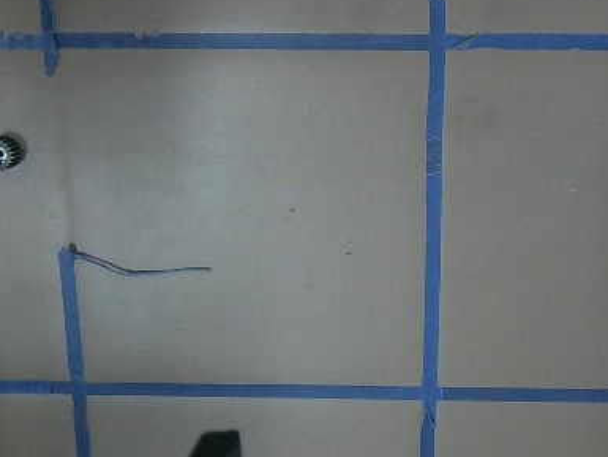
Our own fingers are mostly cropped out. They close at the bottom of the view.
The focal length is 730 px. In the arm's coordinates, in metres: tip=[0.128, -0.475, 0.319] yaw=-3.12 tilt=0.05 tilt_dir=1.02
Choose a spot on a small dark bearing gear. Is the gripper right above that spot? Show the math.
Small dark bearing gear: at (3, 151)
Where the gripper would land: (439, 199)
Offset right in the picture ≈ -0.282 m
Offset up in the picture ≈ 0.036 m
Picture right, in the arm's axes = (cos(yaw), sin(yaw)) = (cos(-3.12), sin(-3.12)) = (-1.000, -0.022)
Picture up, in the arm's axes = (-sin(yaw), cos(yaw)) = (0.022, -1.000)
Move = offset right × picture right + offset up × picture up = -0.282 × (-1.000, -0.022) + 0.036 × (0.022, -1.000) = (0.283, -0.030) m
Target = tip + move = (0.128, -0.475) + (0.283, -0.030) = (0.411, -0.505) m
Length of the move = √(0.283² + (-0.030)²) = 0.285 m
Lined up (within 0.02 m)? 0.285 ≥ 0.02, so no
